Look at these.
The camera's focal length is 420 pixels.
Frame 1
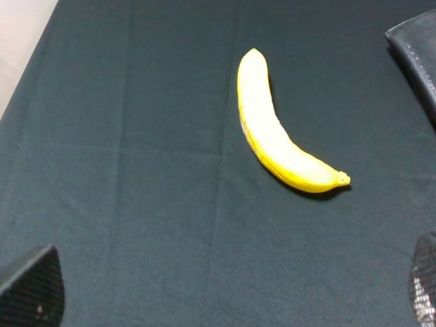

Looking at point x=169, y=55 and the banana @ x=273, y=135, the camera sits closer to the banana @ x=273, y=135.
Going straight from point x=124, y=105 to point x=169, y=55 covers 8.2 centimetres.
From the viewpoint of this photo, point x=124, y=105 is 43.1 centimetres away.
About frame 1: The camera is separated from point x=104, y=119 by 42.0 centimetres.
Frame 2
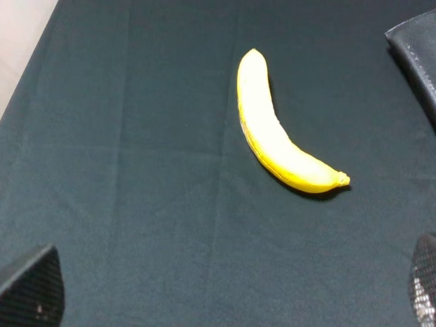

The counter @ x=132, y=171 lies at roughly 39.1 centimetres from the camera.
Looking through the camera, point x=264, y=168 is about 39.8 centimetres away.
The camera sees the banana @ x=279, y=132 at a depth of 39.1 centimetres.
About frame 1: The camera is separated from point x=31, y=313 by 10.2 centimetres.
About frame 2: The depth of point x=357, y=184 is 39.3 centimetres.
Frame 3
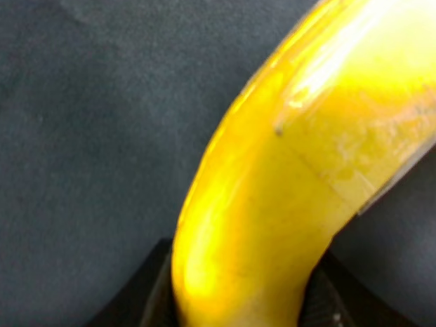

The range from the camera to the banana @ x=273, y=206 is 8.0 centimetres.
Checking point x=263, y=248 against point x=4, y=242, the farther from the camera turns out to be point x=4, y=242.
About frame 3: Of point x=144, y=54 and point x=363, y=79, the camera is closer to point x=363, y=79.
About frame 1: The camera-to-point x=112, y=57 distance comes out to 46.6 centimetres.
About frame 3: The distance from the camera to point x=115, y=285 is 12.2 centimetres.
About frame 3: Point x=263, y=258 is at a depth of 8.4 centimetres.
